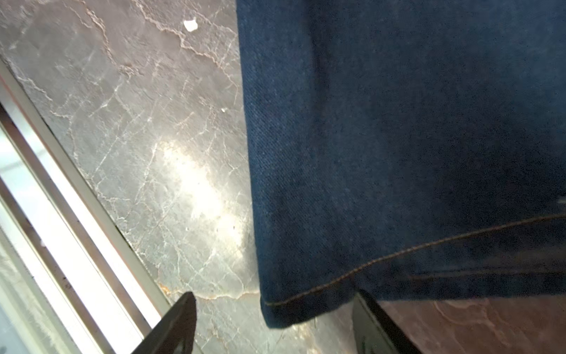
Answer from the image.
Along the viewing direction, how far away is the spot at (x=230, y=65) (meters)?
0.140 meters
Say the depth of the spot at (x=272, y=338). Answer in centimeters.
14.2 centimeters
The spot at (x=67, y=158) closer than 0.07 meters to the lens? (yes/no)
No
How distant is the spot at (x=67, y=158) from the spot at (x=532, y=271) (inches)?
11.0 inches
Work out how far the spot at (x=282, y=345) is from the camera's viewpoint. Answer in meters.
0.142 meters
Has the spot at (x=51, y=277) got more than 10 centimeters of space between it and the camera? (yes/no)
Yes
